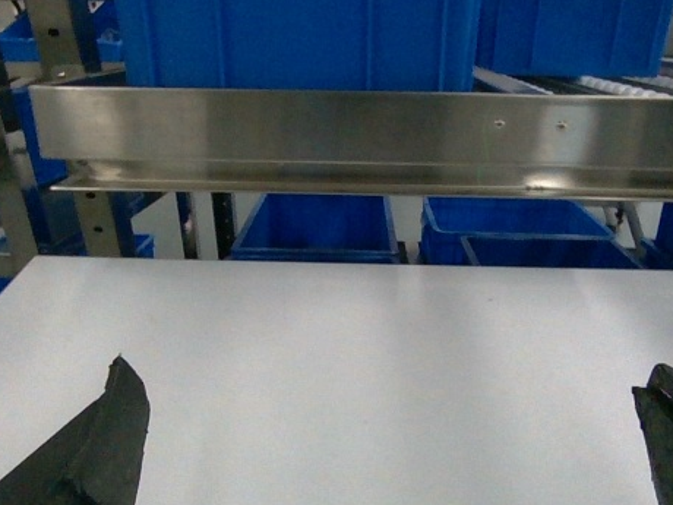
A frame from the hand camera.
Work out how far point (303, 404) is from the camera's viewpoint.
That's 46 centimeters.
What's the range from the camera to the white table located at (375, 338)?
53 centimeters, roughly.
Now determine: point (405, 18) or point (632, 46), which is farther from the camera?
The farther one is point (632, 46).
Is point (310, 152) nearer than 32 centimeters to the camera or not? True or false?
false
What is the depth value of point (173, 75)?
Around 57 centimeters.
